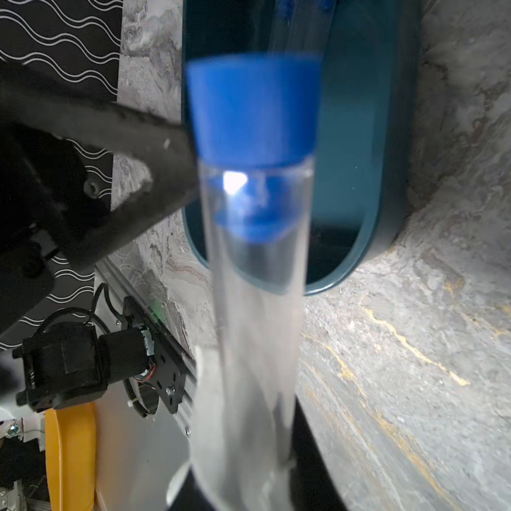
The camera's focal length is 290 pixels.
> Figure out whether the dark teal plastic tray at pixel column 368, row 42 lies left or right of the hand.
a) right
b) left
a)
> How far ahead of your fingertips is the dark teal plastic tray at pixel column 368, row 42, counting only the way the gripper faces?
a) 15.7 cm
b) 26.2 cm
a)
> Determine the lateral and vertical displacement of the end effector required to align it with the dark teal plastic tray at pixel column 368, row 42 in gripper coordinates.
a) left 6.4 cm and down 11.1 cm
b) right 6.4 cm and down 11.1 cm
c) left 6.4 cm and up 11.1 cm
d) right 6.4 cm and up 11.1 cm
d)
